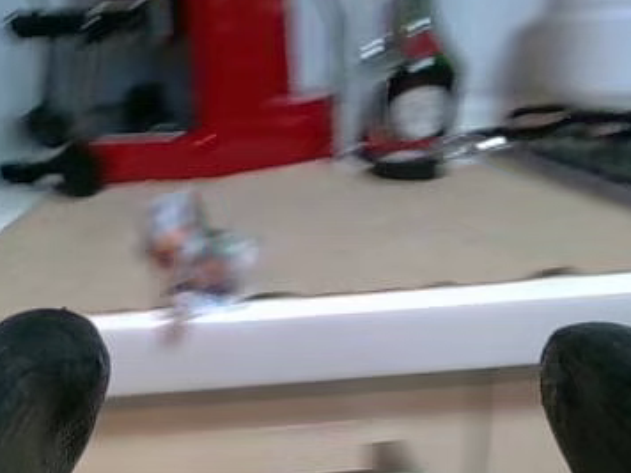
Question: Now determine: the surface at (x=54, y=6) or the small wrapper at (x=195, y=252), which is farther from the camera?
Answer: surface at (x=54, y=6)

Question: Now determine: the surface at (x=105, y=362) or the red coffee machine at (x=179, y=22), which is farther from the camera?
Answer: red coffee machine at (x=179, y=22)

Question: Now determine: the surface at (x=399, y=431) or the surface at (x=624, y=116), which is farther from the camera?
Answer: surface at (x=624, y=116)

Question: Now determine: the surface at (x=171, y=399) or the surface at (x=488, y=247), which is farther from the camera?
Answer: surface at (x=488, y=247)

Question: Can you tell if the surface at (x=330, y=296) is more than 29 in away from the camera? Yes or no?
Answer: No.

Question: Calculate the distance from the small wrapper at (x=195, y=252) to the surface at (x=171, y=399). Give it in inches. Just the number.
Answer: 3.6

Question: How much is the distance from the surface at (x=624, y=116) to the red coffee machine at (x=179, y=22) in inches? Just the number.
Answer: 18.3

